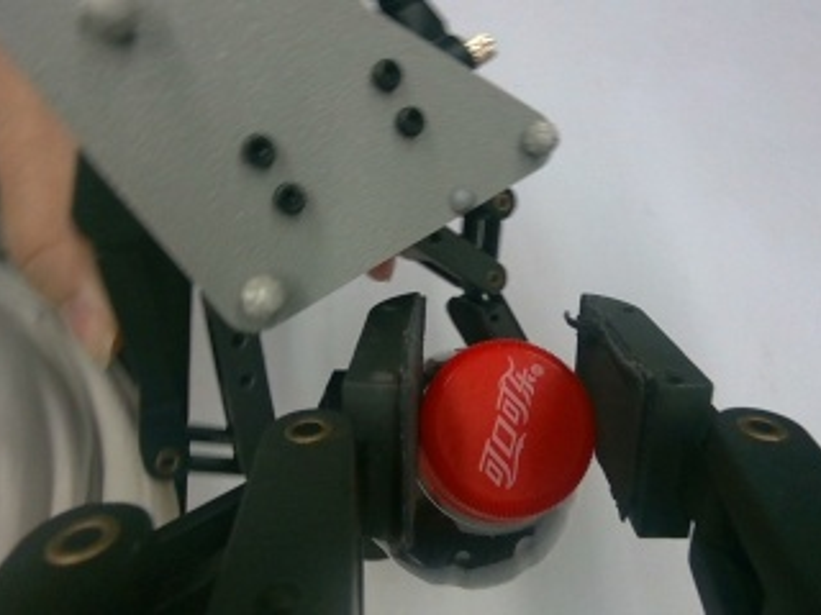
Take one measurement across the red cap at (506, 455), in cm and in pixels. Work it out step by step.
Physical size ~ 3.6 cm
Endpoints: (506, 339), (506, 529)
Apparent size = 529 - 339 = 190 px
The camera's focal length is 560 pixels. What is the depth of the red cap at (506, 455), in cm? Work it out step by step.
Depth = focal length * physical size / apparent size = 560 * 3.6 / 190 = 10.6 cm
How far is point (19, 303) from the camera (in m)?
0.322
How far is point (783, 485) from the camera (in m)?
0.075
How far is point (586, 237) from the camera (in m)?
0.328
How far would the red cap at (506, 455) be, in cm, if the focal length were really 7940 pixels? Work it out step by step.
Depth = focal length * physical size / apparent size = 7940 * 3.6 / 190 = 150.4 cm
